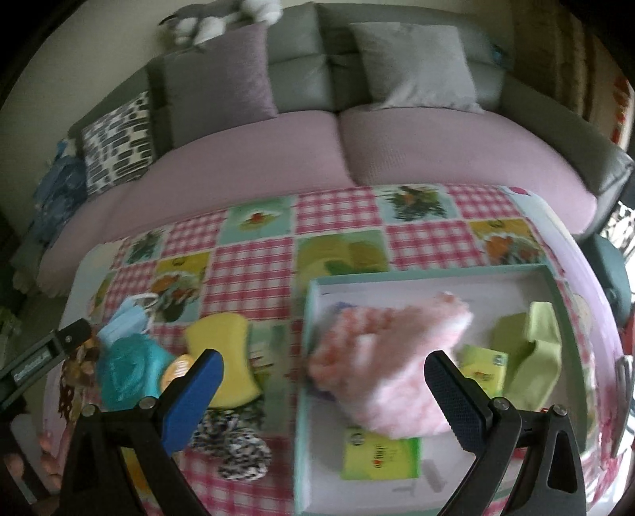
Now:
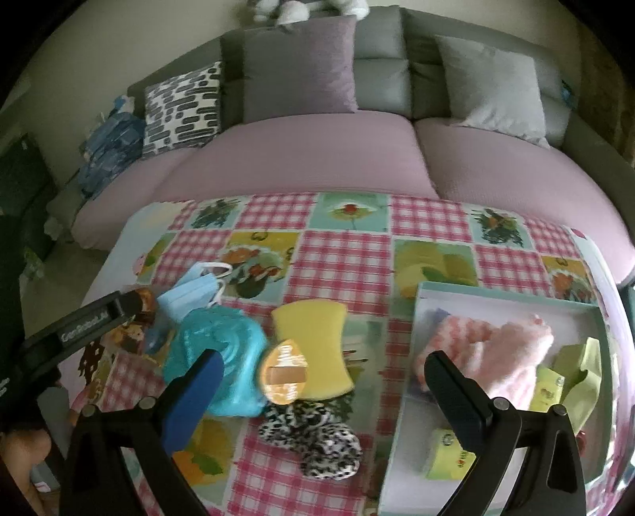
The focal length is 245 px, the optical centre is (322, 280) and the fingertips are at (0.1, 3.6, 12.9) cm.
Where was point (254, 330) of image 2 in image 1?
[155, 350]
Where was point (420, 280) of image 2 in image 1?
[318, 276]
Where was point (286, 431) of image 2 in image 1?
[206, 438]
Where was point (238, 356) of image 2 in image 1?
[144, 374]
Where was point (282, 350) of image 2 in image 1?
[179, 365]
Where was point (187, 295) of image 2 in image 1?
[119, 328]
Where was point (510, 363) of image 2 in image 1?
[403, 355]
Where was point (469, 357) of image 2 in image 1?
[353, 352]
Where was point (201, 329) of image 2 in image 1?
[120, 356]
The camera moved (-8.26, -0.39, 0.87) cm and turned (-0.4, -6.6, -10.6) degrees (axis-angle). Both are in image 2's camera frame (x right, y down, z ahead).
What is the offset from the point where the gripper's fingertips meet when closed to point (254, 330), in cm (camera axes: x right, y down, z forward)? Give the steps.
Same point in image 1: (155, 350)
Lens distortion: too large to triangulate
Depth by eye ≈ 17.8 cm
Right of the camera ≈ -5.1 cm
Down from the camera ≈ 3.8 cm
Offset = (right, down, depth) - fingertips = (-5.1, 3.8, 17.8) - (0.1, 3.6, 12.9) = (-5.2, 0.2, 4.9) cm
Between the fingers? no
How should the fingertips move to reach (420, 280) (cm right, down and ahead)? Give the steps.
Same point in image 1: (318, 276)
Lens distortion: small
Corrected for the turn = (318, 276) rotated by (0.4, 6.6, 10.6) degrees = (347, 276)
Shift in x = 347 - 420 = -73 px
Pixels from centre = 347 - 322 = 25 px
Depth = (focal length * move right - pixels from centre * move ahead) / shift = (245 * (-8.26) - 25 * 0.87) / (-73) = (-2023.7 - 21.75) / (-73) = -2045.45 / (-73) = 28.0 cm
Right of the camera ≈ 11.9 cm
Down from the camera ≈ -0.1 cm
Offset = (right, down, depth) - fingertips = (11.9, -0.1, 28.0) - (0.1, 3.6, 12.9) = (11.8, -3.7, 15.1) cm
Between the fingers? no
